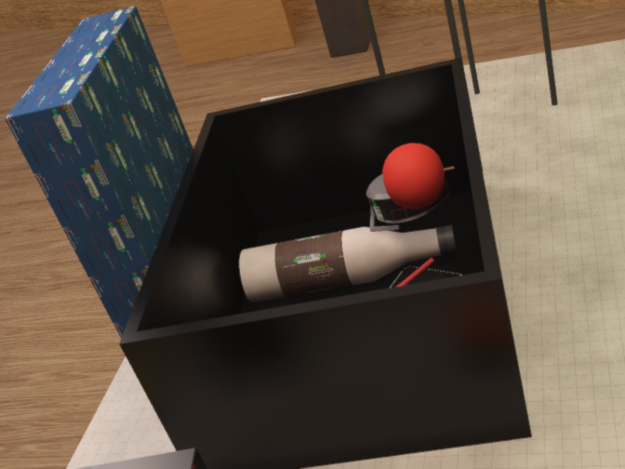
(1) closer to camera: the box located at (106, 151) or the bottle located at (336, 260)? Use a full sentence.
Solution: Between the box located at (106, 151) and the bottle located at (336, 260), the one closer to the camera is the box.
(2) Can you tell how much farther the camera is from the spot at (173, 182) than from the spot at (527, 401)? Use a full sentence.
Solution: Seen from the camera, the spot at (173, 182) lies further off than the spot at (527, 401) by about 12.5 centimetres.
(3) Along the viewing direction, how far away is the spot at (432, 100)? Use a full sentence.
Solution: The distance between the lens and the spot at (432, 100) is 95.1 centimetres.
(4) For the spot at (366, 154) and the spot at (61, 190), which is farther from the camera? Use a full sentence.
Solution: Between the spot at (366, 154) and the spot at (61, 190), the one lying at greater depth is the spot at (366, 154).
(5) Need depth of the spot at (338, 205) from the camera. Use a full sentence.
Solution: Relative to the camera, the spot at (338, 205) sits at a depth of 104.0 centimetres.
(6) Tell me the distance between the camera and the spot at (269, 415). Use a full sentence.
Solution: The z-distance from the camera to the spot at (269, 415) is 70.1 centimetres.
